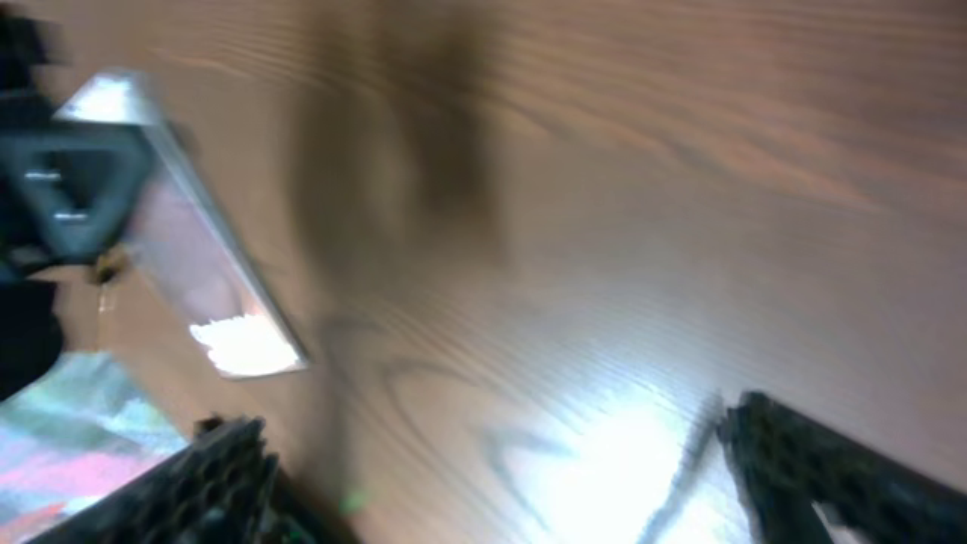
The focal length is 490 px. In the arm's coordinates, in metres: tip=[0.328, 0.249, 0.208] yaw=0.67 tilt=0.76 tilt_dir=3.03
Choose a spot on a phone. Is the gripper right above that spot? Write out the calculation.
Phone: at (204, 272)
Spot straight below the gripper: (697, 359)
Gap right in the image ≈ -0.194 m
Gap up in the image ≈ 0.044 m
Image right, in the arm's axes = (cos(yaw), sin(yaw)) = (cos(0.67), sin(0.67)) = (0.784, 0.621)
Image up, in the arm's axes = (-sin(yaw), cos(yaw)) = (-0.621, 0.784)
Move = gap right × image right + gap up × image up = -0.194 × (0.784, 0.621) + 0.044 × (-0.621, 0.784) = (-0.179, -0.086) m
New position = tip + move = (0.328, 0.249) + (-0.179, -0.086) = (0.149, 0.163) m
Distance to move = √((-0.179)² + (-0.086)²) = 0.199 m
Lined up (within 0.02 m)? 0.199 ≥ 0.02, so no
